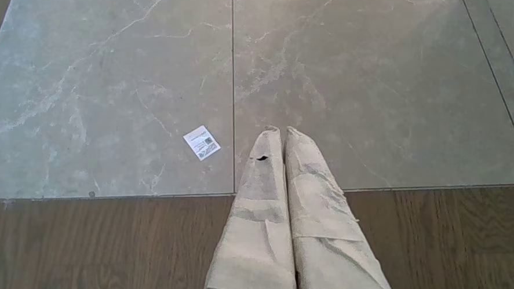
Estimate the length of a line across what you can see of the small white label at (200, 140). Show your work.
True size ≈ 6.9 cm
Edges: (193, 130), (211, 155)
Size in the image = √((211 - 193)² + (155 - 130)²) = 31 px
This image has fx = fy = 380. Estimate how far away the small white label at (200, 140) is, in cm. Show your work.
Depth = focal length · true size / size in the image = 380 · 6.9 / 31 = 84.6 cm
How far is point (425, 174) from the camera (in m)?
0.766
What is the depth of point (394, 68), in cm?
88.8
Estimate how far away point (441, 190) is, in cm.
74.9
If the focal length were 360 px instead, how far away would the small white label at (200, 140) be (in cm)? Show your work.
Depth = focal length · true size / size in the image = 360 · 6.9 / 31 = 80.1 cm
